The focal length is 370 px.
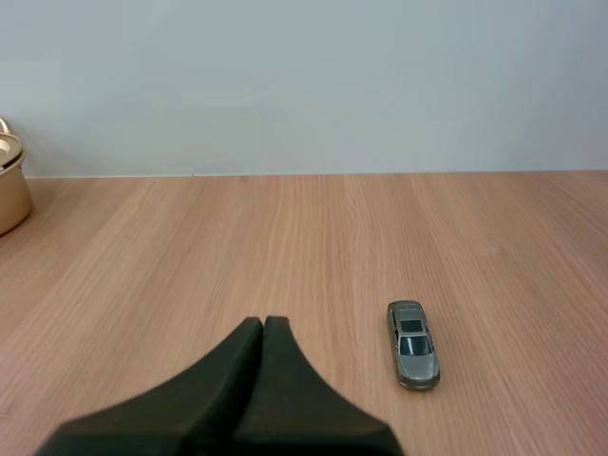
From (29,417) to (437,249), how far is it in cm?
33.8

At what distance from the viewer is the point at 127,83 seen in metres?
0.42

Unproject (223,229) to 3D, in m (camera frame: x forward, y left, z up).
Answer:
(0.393, 0.088, 0.003)

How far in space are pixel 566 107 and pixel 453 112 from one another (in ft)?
0.43

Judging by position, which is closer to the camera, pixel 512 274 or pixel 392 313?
pixel 392 313

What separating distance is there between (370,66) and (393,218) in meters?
0.17

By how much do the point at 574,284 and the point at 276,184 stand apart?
32.7 cm

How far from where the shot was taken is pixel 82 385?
0.807 feet

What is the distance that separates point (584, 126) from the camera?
44.2 centimetres

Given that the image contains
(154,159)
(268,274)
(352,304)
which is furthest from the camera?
(154,159)

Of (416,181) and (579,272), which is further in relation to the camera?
(416,181)

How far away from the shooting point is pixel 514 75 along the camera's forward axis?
41.0 centimetres

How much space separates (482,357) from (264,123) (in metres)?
0.34

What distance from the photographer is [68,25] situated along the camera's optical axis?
0.39 m

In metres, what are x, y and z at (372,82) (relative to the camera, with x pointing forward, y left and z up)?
(0.419, -0.076, 0.171)

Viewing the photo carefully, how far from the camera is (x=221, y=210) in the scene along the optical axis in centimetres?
42.5

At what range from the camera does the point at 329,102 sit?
1.423ft

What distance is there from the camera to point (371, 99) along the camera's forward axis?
430 millimetres

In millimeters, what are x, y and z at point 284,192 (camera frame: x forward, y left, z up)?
(453, 27, 48)

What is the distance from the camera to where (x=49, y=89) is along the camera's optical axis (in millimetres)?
434

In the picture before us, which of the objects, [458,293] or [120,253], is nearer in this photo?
[458,293]

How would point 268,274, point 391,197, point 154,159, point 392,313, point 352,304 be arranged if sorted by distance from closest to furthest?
point 392,313, point 352,304, point 268,274, point 391,197, point 154,159

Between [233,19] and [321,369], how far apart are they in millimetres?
354
